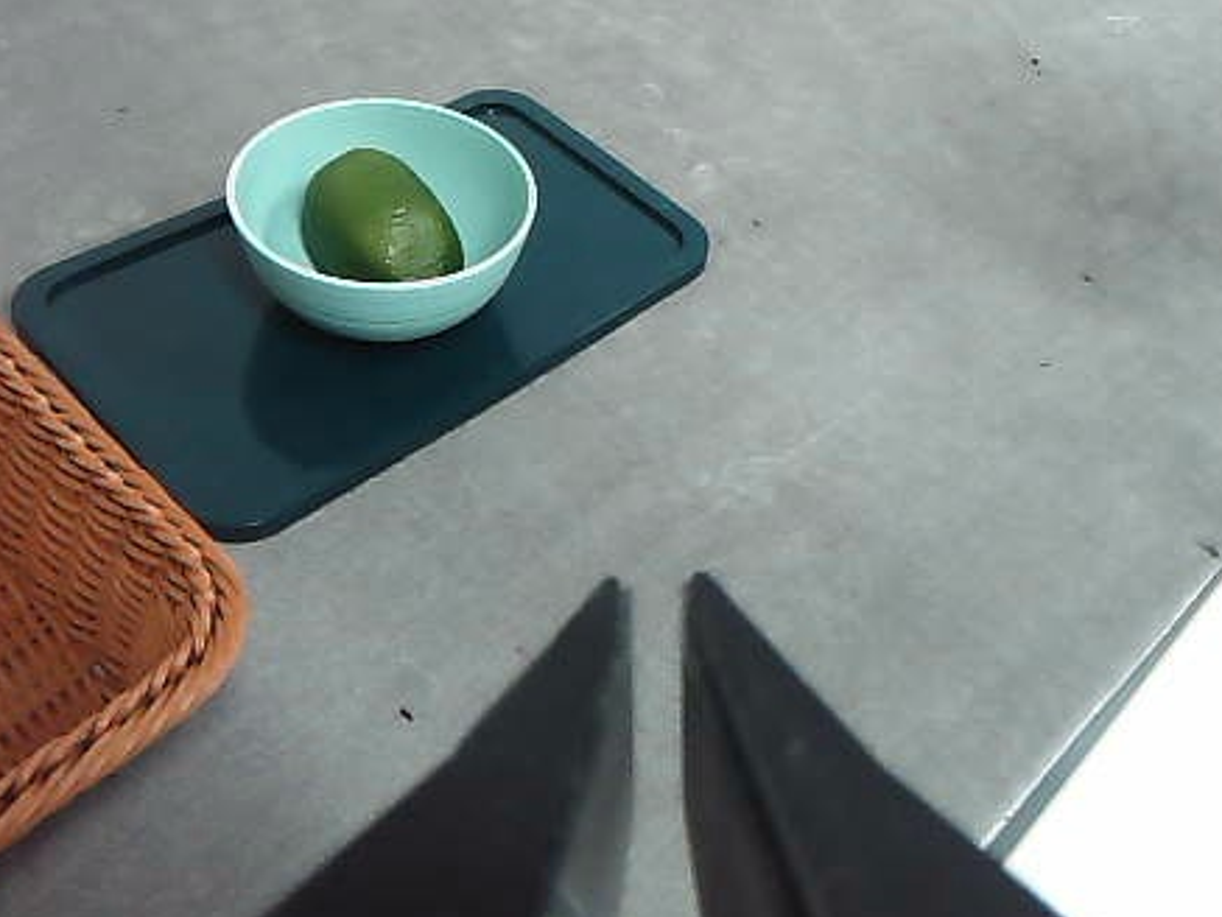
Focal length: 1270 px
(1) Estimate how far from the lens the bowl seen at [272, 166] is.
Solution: Around 532 millimetres
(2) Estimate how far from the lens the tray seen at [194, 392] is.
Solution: Around 495 millimetres
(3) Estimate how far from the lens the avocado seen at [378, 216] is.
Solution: Around 515 millimetres
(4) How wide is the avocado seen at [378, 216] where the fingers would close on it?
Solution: Around 58 millimetres
